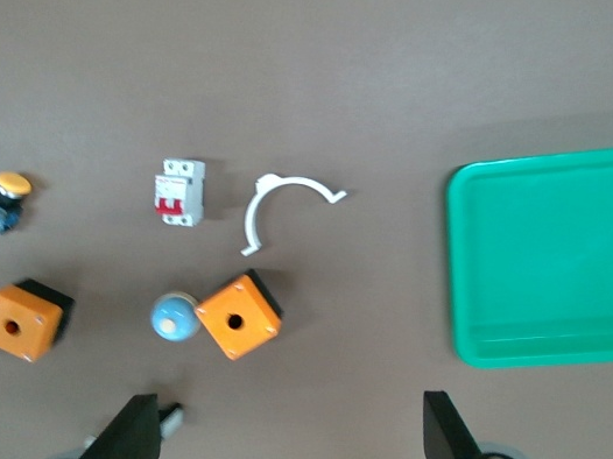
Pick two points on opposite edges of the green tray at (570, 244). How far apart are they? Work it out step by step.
Real span ≈ 26.2 cm
Edges: (567, 154), (578, 361)
Span in the image = sqrt((578 - 567)^2 + (361 - 154)^2) = 207 px
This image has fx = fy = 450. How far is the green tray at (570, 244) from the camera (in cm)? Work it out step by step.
Depth = focal length * real span / span in the image = 450 * 26.2 / 207 = 57.0 cm
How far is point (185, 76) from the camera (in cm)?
54.7
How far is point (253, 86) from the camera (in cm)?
54.3
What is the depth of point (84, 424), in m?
0.682
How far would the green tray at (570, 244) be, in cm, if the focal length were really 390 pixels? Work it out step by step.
Depth = focal length * real span / span in the image = 390 * 26.2 / 207 = 49.4 cm
